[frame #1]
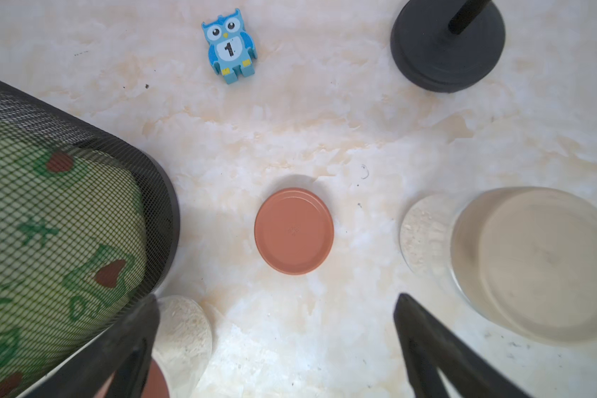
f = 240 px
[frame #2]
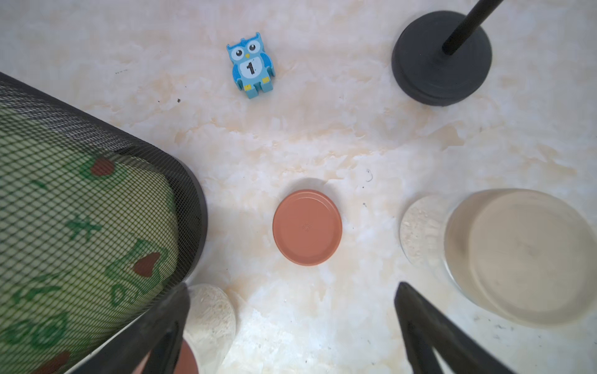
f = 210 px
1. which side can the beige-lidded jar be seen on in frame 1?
right
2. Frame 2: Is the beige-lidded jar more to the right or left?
right
